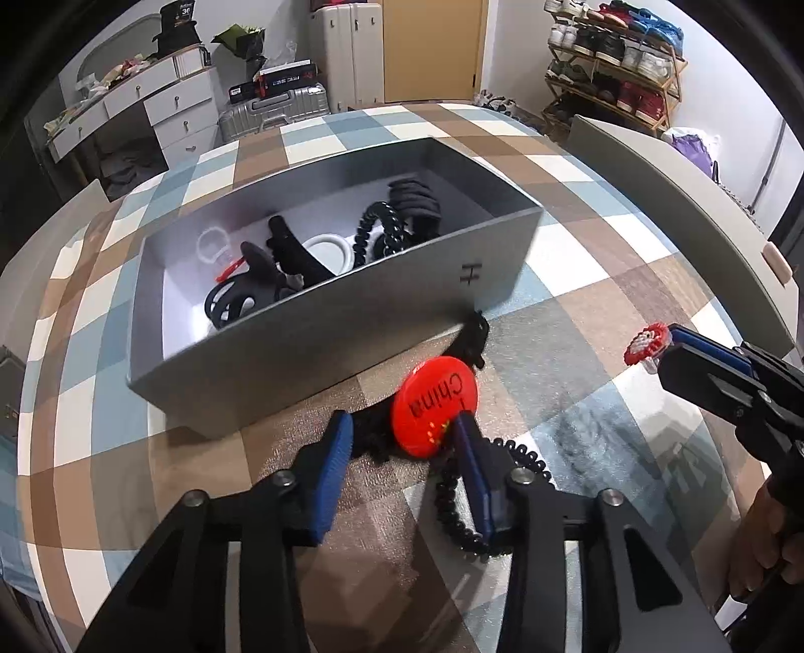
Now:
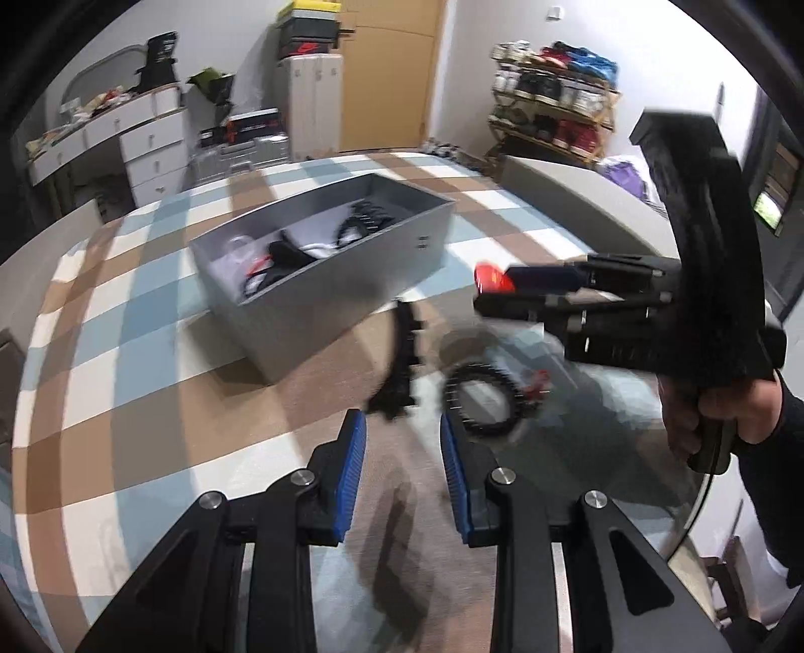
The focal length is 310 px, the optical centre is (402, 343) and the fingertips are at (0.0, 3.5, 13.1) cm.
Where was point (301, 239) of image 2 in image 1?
[309, 227]
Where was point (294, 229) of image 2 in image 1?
[299, 214]
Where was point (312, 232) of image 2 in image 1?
[329, 217]
